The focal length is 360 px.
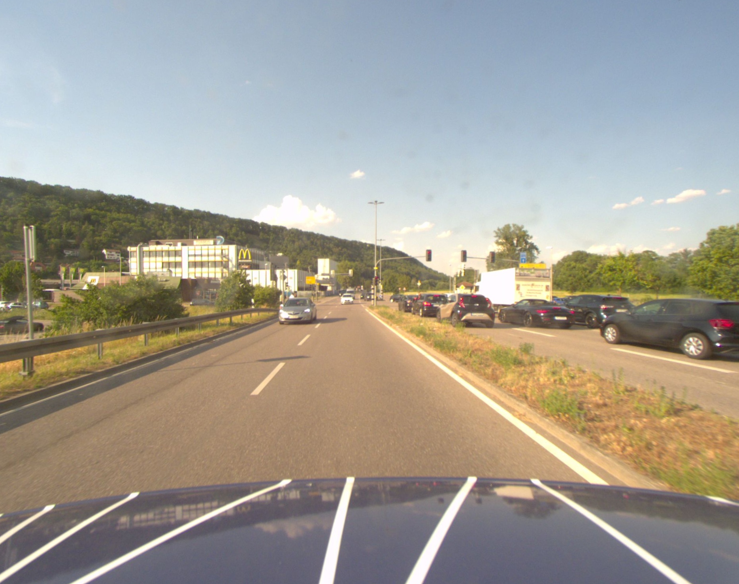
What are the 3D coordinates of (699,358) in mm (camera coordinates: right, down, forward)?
(7429, 1517, 8560)

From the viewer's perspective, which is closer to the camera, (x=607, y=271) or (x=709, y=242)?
(x=709, y=242)

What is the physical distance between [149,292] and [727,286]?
150ft

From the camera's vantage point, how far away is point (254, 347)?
11467 mm

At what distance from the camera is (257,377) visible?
7.30 meters

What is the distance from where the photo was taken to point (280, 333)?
15558 mm

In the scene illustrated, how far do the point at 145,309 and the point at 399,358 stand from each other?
12178 mm

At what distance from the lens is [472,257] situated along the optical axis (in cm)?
4131

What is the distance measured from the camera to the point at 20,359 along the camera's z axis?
5.82 m

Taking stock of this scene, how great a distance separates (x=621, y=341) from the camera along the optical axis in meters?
10.9

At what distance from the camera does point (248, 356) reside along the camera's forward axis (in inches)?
387

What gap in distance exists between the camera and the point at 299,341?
504 inches

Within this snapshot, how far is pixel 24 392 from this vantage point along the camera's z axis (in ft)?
18.7

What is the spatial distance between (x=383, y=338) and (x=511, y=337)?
4.72m

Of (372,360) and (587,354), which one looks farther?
(587,354)

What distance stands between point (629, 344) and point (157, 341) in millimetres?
14835

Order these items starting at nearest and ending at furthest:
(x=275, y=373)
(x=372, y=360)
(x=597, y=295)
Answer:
(x=275, y=373) < (x=372, y=360) < (x=597, y=295)

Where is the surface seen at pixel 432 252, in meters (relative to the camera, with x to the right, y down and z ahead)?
(6.85, -4.37, 40.91)

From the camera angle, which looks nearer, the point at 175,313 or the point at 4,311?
the point at 175,313

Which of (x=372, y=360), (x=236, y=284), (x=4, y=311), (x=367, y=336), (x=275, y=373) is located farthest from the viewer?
(x=4, y=311)

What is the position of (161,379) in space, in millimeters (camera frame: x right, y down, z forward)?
(-4410, 1835, 7309)

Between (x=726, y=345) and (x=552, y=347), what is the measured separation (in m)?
3.62

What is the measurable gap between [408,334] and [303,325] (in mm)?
8285
